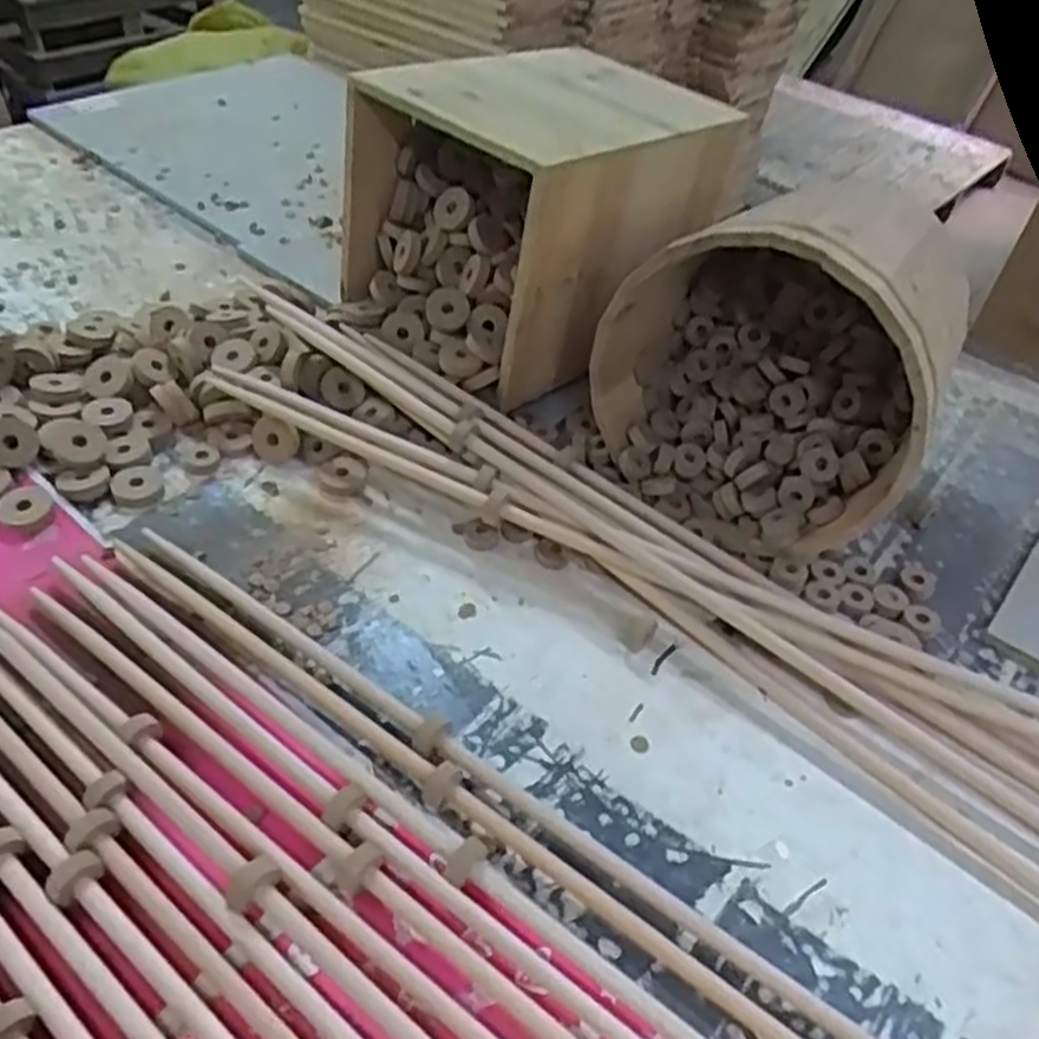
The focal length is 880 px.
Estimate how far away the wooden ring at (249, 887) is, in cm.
42.8
